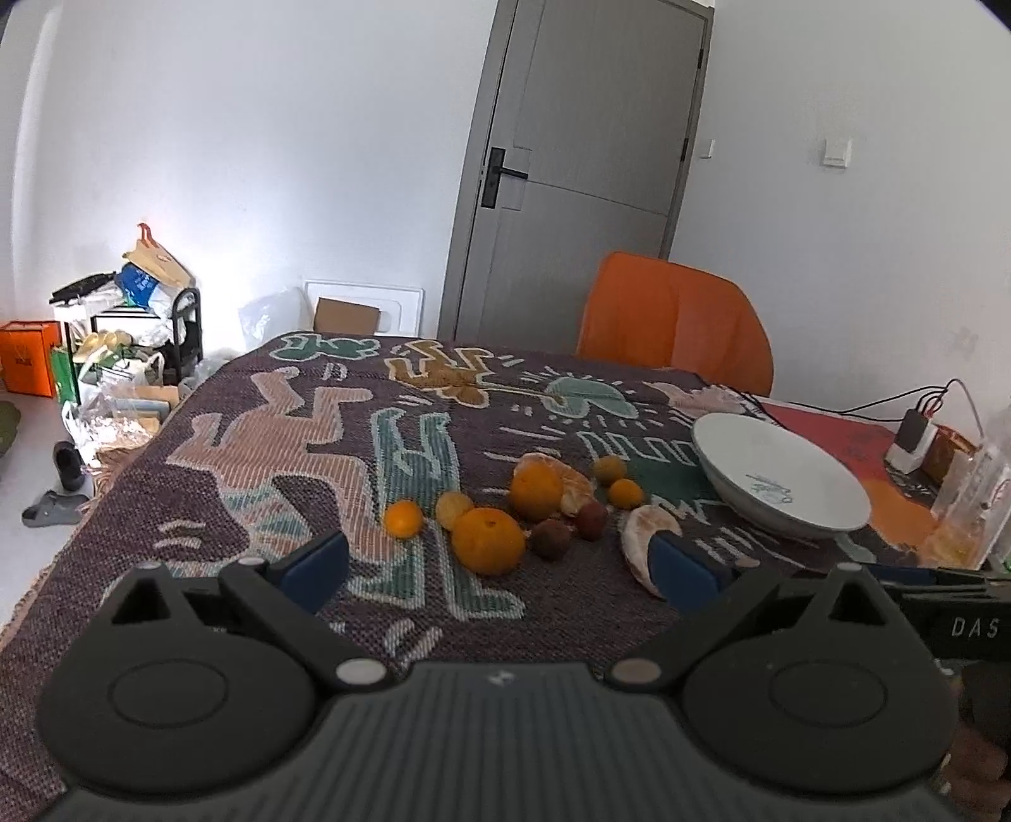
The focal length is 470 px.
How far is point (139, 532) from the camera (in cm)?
22.5
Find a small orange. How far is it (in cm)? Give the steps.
Location: (405, 520)
Edge pixels: (385, 529), (422, 511)
Size in pixels = sqrt((422 - 385)^2 + (529 - 511)^2) = 41 px
Real size: about 2.5 cm
Distance = focal length * real size / size in pixels = 470 * 2.5 / 41 = 28.7 cm
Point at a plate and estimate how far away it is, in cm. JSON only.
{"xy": [766, 472], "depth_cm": 44.3}
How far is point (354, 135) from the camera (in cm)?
143.4
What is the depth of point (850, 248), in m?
0.898
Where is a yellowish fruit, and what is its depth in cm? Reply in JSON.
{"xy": [454, 503], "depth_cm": 29.4}
